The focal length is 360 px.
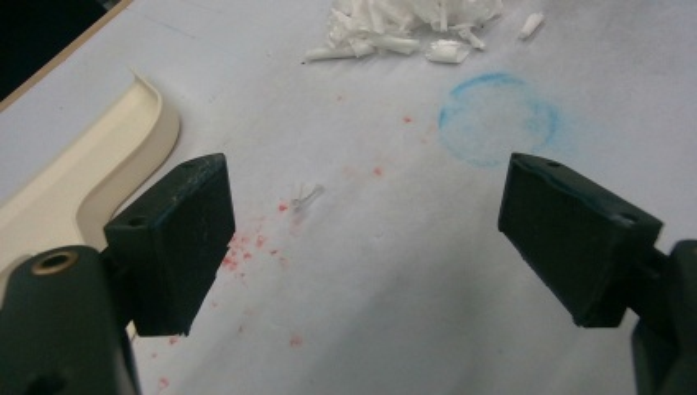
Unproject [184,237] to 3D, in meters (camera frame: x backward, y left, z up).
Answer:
(-0.079, 0.037, -0.009)

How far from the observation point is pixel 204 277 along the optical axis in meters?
0.089

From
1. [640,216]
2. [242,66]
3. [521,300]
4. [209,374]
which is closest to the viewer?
[640,216]

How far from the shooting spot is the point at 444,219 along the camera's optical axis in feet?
0.440

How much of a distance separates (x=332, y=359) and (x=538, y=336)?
0.066m

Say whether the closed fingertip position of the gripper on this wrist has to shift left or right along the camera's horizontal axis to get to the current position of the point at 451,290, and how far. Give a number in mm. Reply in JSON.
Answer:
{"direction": "right", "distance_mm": 30}

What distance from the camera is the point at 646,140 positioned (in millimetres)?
123

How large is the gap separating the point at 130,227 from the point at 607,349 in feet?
0.408

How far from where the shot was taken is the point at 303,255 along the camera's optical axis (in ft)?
0.481

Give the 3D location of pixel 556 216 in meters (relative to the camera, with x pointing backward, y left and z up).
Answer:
(-0.081, -0.048, -0.004)

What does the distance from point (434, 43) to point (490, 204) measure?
0.091m

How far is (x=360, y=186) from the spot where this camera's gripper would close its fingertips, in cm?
4.6

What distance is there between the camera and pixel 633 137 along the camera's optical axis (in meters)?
0.125

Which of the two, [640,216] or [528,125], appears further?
[528,125]

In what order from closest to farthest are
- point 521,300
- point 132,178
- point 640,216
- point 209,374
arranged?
point 640,216 < point 521,300 < point 209,374 < point 132,178

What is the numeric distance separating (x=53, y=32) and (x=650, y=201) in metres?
1.804

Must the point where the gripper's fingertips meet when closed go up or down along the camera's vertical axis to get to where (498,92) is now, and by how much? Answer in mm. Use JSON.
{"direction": "up", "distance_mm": 41}

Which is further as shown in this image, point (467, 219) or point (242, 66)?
point (242, 66)

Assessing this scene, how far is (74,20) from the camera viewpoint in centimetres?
133.6

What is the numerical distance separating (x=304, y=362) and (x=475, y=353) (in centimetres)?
5.8

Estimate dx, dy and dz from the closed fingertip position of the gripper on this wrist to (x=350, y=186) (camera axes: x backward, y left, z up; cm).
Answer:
(-4.8, 0.4, 0.0)

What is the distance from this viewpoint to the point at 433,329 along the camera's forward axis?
0.384ft

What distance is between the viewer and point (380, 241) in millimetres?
139

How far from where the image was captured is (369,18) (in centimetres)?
20.9

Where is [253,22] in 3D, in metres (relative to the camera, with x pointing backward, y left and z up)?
(-0.256, 0.068, 0.126)

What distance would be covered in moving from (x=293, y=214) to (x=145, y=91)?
159 millimetres

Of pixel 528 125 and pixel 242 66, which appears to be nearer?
pixel 528 125
